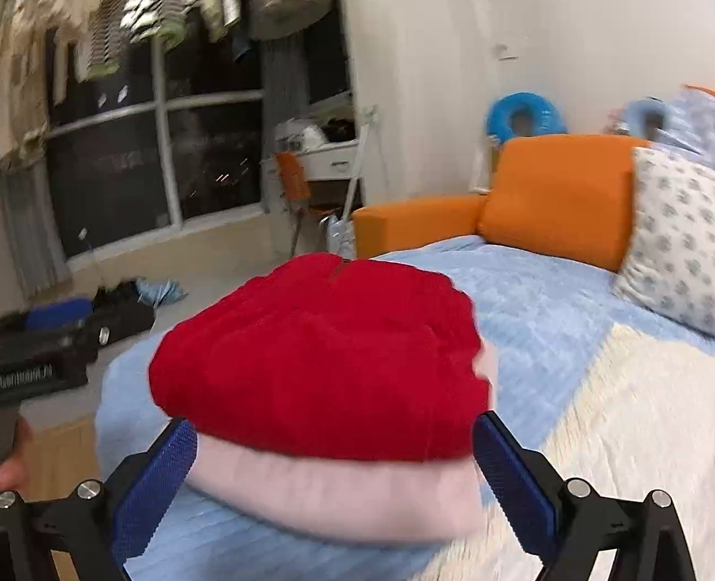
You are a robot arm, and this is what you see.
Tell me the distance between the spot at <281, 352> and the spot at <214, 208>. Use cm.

237.9 cm

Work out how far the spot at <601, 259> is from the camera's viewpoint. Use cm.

73.9 cm

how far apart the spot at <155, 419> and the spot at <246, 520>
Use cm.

21.4 cm

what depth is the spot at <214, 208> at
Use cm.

230.0 cm

